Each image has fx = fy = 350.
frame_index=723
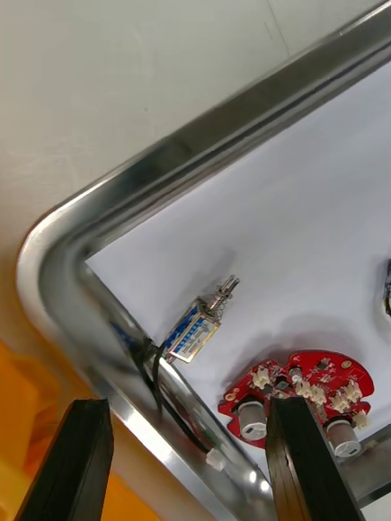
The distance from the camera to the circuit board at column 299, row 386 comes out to 204 mm.
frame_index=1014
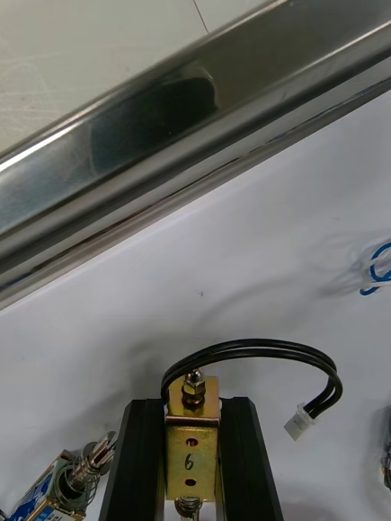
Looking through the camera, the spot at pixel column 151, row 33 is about 80 mm away.
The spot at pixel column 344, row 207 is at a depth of 98 mm.
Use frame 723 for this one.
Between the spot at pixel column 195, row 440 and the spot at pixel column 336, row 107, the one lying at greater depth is the spot at pixel column 195, row 440.
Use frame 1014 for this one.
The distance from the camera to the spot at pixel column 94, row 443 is 114 mm.
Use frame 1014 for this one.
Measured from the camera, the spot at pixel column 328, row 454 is 129 mm away.
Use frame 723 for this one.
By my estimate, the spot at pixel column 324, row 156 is 174 mm from the camera.
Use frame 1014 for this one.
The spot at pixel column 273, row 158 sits 91 mm from the camera.
